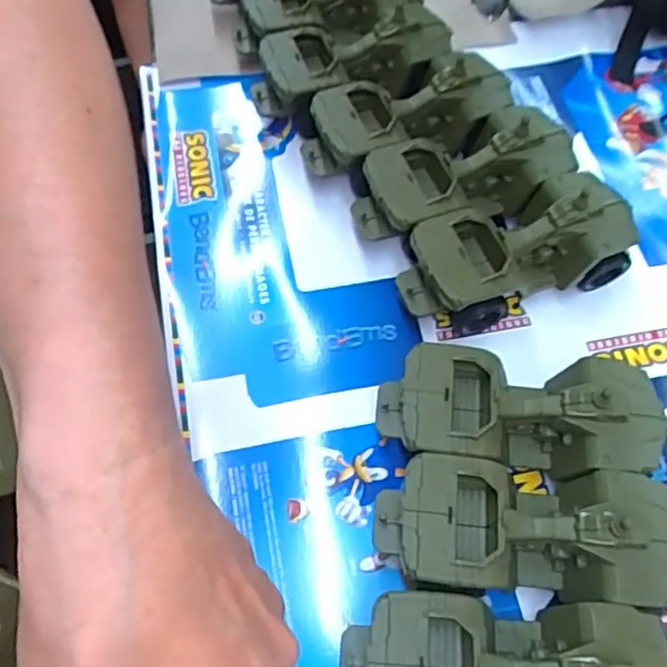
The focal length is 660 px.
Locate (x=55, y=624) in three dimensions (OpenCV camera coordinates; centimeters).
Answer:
(-6.3, 6.6, 15.1)

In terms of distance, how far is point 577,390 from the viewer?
0.436 metres

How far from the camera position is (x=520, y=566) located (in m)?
0.433

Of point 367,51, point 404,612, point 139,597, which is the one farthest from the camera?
point 367,51

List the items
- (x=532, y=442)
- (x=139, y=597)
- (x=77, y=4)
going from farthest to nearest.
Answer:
(x=532, y=442) → (x=77, y=4) → (x=139, y=597)

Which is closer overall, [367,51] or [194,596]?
[194,596]

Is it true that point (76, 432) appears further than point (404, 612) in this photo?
No

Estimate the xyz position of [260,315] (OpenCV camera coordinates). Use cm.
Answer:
(-6.0, -1.5, 54.5)

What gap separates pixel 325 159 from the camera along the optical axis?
59.2cm

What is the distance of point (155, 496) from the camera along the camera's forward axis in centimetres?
16.2

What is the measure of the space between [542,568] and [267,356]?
25.1 cm

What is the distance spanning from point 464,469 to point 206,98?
46.4 cm

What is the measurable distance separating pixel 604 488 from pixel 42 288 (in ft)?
1.203

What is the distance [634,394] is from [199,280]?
34.8 centimetres

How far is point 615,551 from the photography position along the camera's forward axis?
39.2 centimetres

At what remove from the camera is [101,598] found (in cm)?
15.1

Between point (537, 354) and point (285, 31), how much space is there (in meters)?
0.371

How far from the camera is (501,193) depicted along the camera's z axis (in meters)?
0.568

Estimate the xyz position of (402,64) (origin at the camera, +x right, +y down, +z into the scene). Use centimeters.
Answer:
(6.4, -24.7, 60.8)

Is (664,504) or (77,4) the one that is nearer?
(77,4)

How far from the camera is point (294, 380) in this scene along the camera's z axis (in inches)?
20.50

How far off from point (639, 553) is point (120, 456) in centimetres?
34.5

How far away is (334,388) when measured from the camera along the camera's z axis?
517 mm
